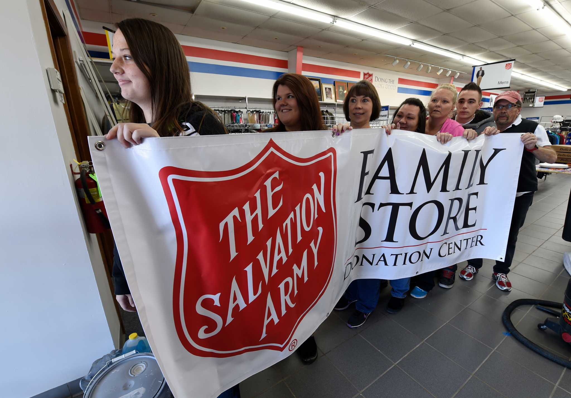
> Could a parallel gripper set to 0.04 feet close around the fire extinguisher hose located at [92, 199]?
nope
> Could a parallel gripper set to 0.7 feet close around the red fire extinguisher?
yep
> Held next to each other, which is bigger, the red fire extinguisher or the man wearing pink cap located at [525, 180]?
the man wearing pink cap
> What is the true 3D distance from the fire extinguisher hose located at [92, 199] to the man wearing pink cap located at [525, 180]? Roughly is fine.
11 feet
